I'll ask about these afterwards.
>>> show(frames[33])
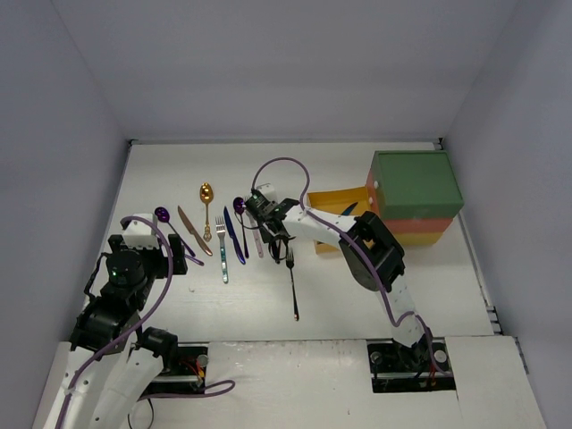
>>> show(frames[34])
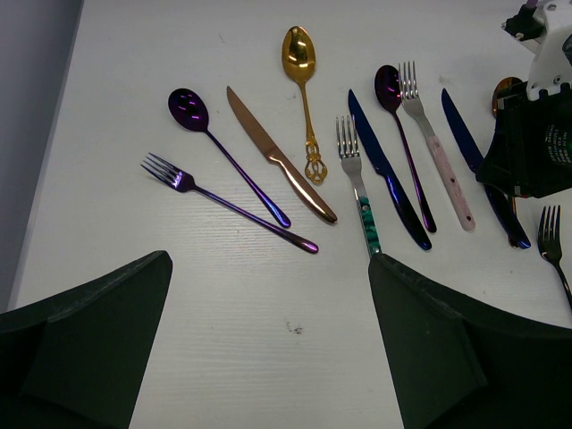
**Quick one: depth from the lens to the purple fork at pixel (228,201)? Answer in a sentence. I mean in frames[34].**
The range from the camera to the purple fork at pixel (228,201) is 38.7 centimetres.

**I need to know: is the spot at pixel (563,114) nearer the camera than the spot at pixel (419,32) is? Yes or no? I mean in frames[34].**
Yes.

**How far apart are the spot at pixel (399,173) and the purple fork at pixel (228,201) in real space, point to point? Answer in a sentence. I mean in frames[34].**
In the real scene, the spot at pixel (399,173) and the purple fork at pixel (228,201) are separated by 19.7 centimetres, point to point.

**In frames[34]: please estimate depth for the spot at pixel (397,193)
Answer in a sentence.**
The distance from the camera to the spot at pixel (397,193) is 38.6 centimetres.

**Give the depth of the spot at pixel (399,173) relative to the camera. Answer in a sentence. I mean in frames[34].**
The camera sees the spot at pixel (399,173) at a depth of 39.9 centimetres.

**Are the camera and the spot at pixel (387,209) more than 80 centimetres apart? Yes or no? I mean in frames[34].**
No.

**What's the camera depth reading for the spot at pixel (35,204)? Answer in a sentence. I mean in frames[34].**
The z-distance from the camera to the spot at pixel (35,204) is 39.0 centimetres.

